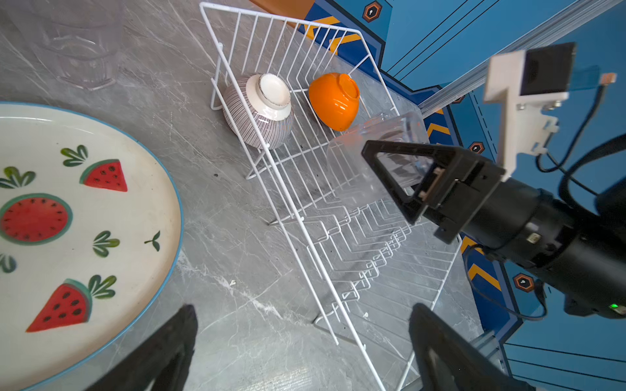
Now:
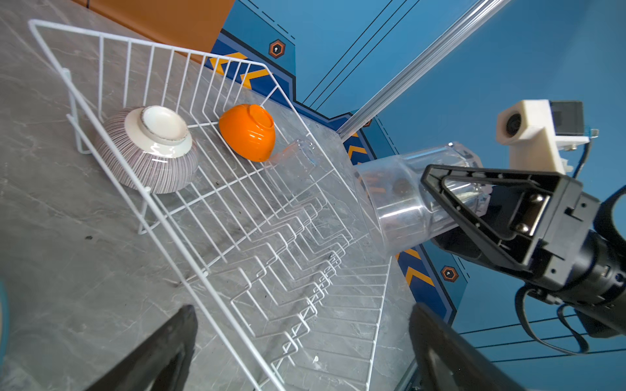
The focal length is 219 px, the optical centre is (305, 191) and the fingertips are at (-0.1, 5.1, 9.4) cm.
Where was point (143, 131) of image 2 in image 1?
[259, 95]
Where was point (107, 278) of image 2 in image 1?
[226, 206]
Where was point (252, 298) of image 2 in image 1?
[322, 249]
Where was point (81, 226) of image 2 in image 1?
[211, 166]
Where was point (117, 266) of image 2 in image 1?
[232, 200]
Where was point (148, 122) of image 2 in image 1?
[263, 88]
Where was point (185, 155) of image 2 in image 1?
[285, 119]
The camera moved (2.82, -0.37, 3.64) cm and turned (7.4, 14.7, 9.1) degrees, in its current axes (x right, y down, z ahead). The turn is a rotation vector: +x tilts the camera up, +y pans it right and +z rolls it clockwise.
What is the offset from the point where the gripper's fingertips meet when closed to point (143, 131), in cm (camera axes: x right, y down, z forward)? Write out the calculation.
Same point in image 1: (259, 95)
Lens distortion: small
With the camera's turn undone = (259, 95) rotated by (-7.4, -14.7, -9.1) degrees = (186, 133)
Parallax in x = 186 − 143 = 43 px
Pixels from centre = 186 − 305 = -119 px
Depth = (focal length × move right − pixels from centre × move ahead) ÷ parallax = (219 × 2.82 − (-119) × 3.64) ÷ 43 = (617.58 − (-433.16)) ÷ 43 = 1050.74 ÷ 43 = 24.4 cm
Right of the camera ≈ -18.0 cm
Down from the camera ≈ -6.3 cm
Offset = (right, down, depth) − fingertips = (-18.0, -6.3, 24.4) − (-0.1, 5.1, 9.4) = (-17.9, -11.4, 15.0) cm
If I closed now, would that point be between the fingertips? no
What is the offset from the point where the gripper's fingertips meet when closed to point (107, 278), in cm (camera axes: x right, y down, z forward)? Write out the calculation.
Same point in image 1: (226, 206)
Lens distortion: small
With the camera's turn undone = (226, 206) rotated by (-7.4, -14.7, -9.1) degrees = (158, 259)
Parallax in x = 158 − 107 = 51 px
Pixels from centre = 158 − 305 = -147 px
Depth = (focal length × move right − pixels from centre × move ahead) ÷ parallax = (219 × 2.82 − (-147) × 3.64) ÷ 51 = (617.58 − (-535.08)) ÷ 51 = 1152.66 ÷ 51 = 22.6 cm
Right of the camera ≈ -20.4 cm
Down from the camera ≈ 8.3 cm
Offset = (right, down, depth) − fingertips = (-20.4, 8.3, 22.6) − (-0.1, 5.1, 9.4) = (-20.3, 3.2, 13.2) cm
If I closed now, would that point be between the fingertips? no
